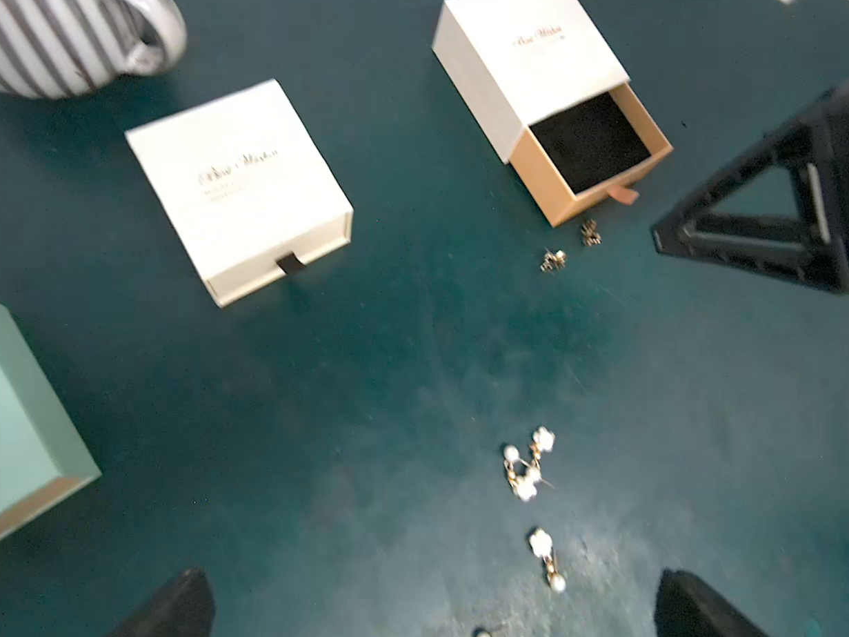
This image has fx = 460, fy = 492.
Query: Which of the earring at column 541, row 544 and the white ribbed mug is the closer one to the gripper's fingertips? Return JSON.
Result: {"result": "earring"}
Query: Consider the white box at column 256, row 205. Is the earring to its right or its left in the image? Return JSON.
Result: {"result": "right"}
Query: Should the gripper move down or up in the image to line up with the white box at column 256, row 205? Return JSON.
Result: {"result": "up"}
